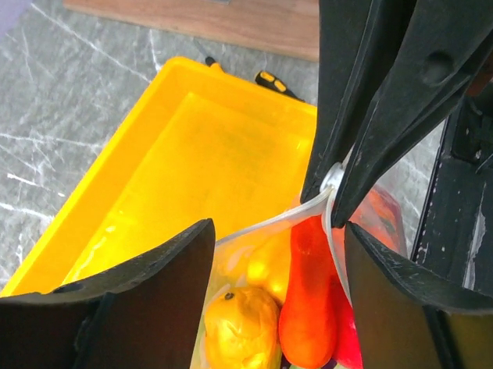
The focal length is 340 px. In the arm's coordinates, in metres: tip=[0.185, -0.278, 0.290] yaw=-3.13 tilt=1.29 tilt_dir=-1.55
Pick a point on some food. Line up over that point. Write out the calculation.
Food: at (241, 347)
Spot straight below the gripper: (279, 228)
Gap right in the picture ~ -0.029 m
Gap up in the picture ~ -0.053 m
Picture right, in the arm's axes = (cos(yaw), sin(yaw)) = (cos(-3.13), sin(-3.13)) = (-1.000, -0.012)
Picture up, in the arm's axes = (-sin(yaw), cos(yaw)) = (0.012, -1.000)
Move = gap right * picture right + gap up * picture up = -0.029 * (-1.000, -0.012) + (-0.053) * (0.012, -1.000) = (0.028, 0.053) m
Target = tip + move = (0.185, -0.278) + (0.028, 0.053) = (0.213, -0.225) m
Length of the move = sqrt(0.028**2 + 0.053**2) = 0.060 m
Lined up already (within 0.02 m)? 0.060 >= 0.02, so no
